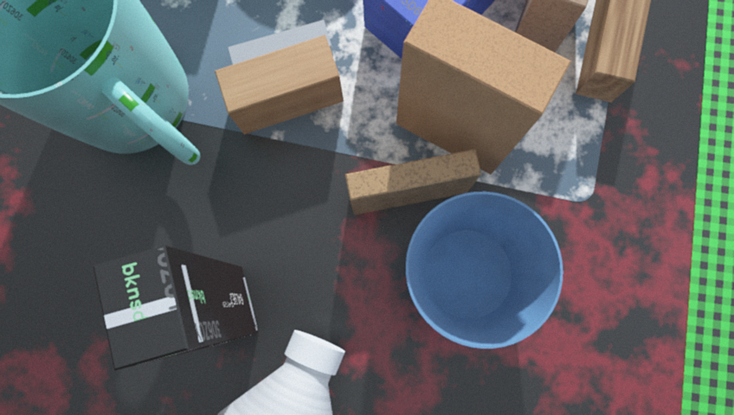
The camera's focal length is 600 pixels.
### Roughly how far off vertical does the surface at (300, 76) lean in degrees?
about 90°

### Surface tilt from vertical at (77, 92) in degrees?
about 1°

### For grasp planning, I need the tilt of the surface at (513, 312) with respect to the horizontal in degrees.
about 77°

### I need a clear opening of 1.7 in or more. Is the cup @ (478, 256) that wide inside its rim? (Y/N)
Y

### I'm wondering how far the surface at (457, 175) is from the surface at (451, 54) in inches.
about 3.1 in

